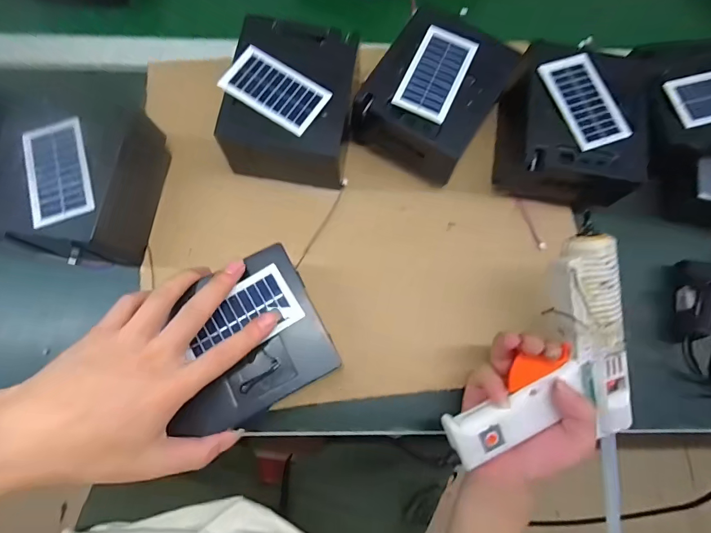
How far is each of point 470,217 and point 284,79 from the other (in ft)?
0.785

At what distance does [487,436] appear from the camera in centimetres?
31.2

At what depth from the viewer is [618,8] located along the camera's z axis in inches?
23.39

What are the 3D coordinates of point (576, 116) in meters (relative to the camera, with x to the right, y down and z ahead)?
(0.206, -0.140, 0.364)

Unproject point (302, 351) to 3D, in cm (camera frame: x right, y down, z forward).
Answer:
(-4.2, 6.7, 30.7)

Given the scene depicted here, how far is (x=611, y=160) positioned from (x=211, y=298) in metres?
0.375

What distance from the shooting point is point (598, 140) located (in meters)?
0.362

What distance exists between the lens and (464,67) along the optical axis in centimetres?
37.4

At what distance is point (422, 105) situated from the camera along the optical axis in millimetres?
365

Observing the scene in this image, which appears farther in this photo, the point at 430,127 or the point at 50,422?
the point at 430,127

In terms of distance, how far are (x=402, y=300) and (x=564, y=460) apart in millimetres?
223

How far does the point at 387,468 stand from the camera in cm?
51.6

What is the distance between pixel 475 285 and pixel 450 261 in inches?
1.61

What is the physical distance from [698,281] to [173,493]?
2.183ft

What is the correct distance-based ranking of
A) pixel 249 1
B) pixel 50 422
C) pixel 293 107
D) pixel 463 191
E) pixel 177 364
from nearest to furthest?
pixel 50 422 < pixel 177 364 < pixel 293 107 < pixel 463 191 < pixel 249 1

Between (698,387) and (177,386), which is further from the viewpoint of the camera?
(698,387)

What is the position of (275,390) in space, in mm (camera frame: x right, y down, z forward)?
(-61, 95, 299)

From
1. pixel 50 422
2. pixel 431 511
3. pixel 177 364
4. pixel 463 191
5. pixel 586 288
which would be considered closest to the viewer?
pixel 50 422

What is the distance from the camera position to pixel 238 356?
0.292m

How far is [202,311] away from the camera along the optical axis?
29.4 centimetres

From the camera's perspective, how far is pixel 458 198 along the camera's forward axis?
442 mm

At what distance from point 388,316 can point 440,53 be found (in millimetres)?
287

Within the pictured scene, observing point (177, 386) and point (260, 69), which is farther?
point (260, 69)
